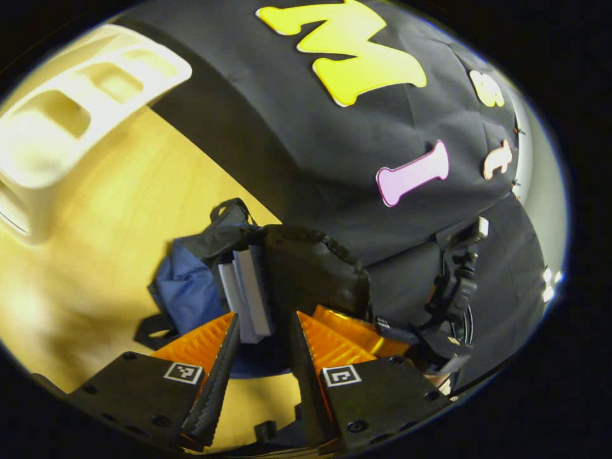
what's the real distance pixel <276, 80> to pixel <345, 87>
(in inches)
6.1 inches
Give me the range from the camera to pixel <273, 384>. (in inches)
12.6 inches
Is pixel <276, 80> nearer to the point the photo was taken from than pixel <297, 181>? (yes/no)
yes
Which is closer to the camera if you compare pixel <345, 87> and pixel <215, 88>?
pixel <215, 88>
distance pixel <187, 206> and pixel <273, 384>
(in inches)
18.8 inches
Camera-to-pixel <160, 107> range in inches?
11.0 inches
